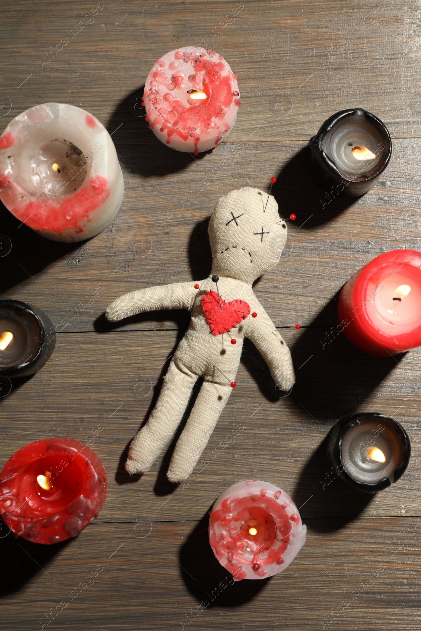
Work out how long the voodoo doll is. It's about 20.5 centimetres long.
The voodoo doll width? About 12.3 centimetres across.
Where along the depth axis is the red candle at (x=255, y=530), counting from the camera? 39.8 centimetres or so.
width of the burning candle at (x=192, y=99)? I'd estimate 6.5 centimetres.
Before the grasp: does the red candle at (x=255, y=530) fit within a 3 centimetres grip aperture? no
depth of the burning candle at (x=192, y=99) It's roughly 40.8 centimetres from the lens.
